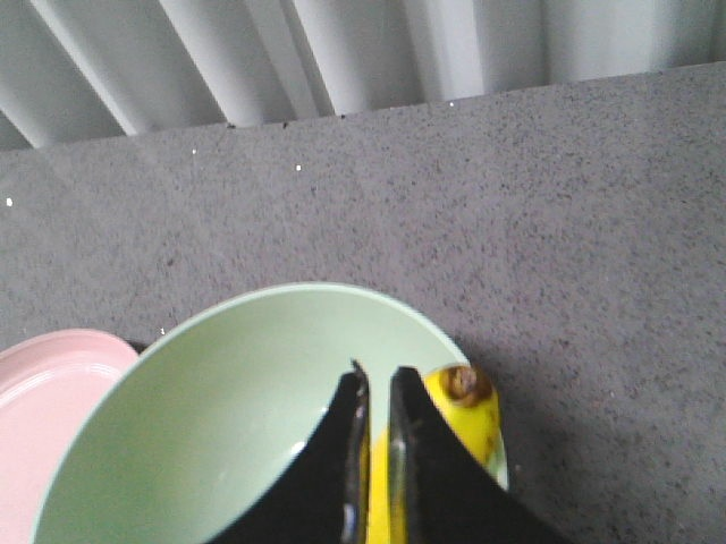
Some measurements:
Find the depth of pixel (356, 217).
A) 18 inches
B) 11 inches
A) 18 inches

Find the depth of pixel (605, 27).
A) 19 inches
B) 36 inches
A) 19 inches

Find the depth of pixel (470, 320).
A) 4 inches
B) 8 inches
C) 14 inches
C) 14 inches

